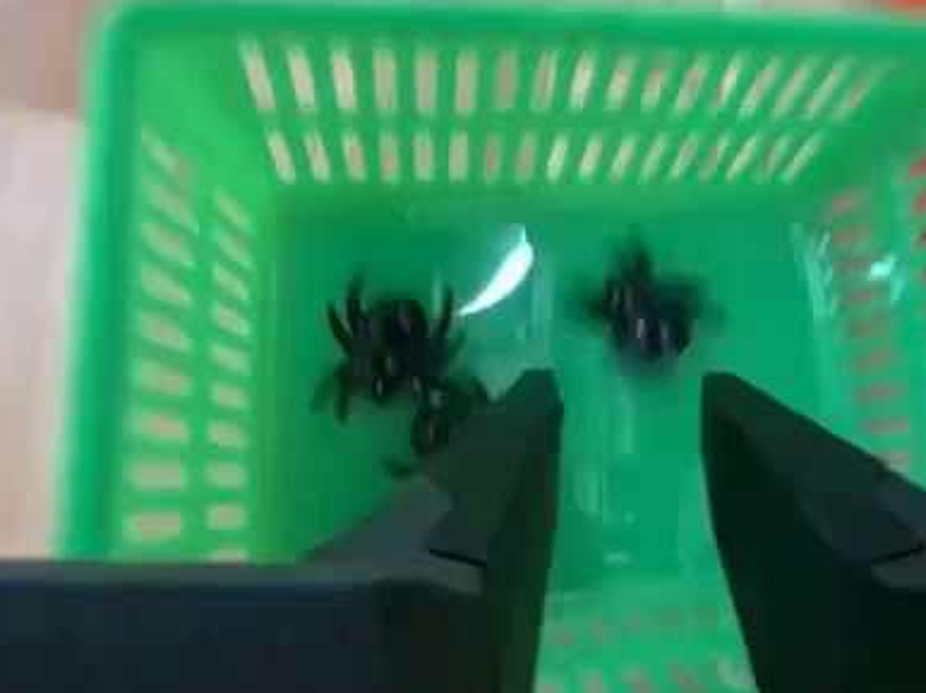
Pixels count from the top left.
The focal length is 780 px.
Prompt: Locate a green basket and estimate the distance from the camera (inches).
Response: (516, 27), 5.0 in

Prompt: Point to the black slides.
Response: I can't see the black slides here.

